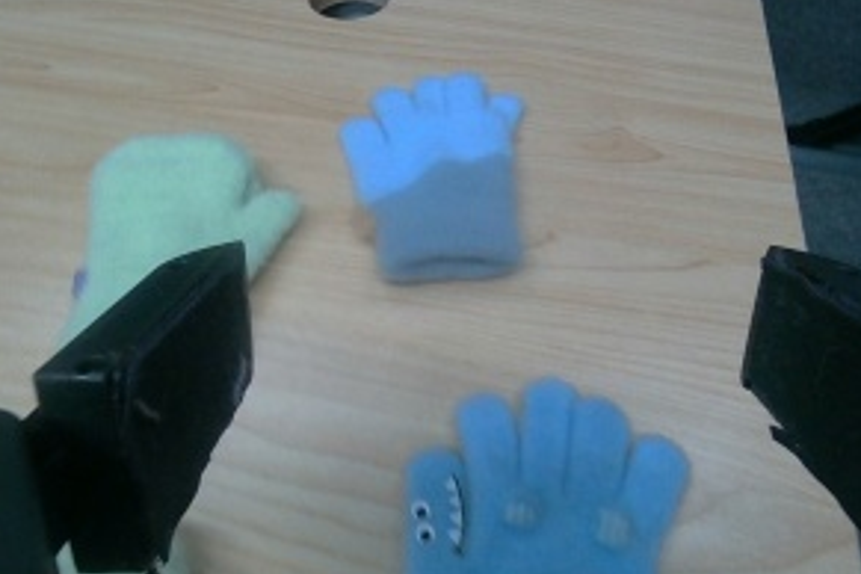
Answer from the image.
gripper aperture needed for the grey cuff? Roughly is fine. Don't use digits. six centimetres
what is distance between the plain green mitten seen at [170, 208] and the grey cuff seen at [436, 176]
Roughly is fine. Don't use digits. eleven centimetres
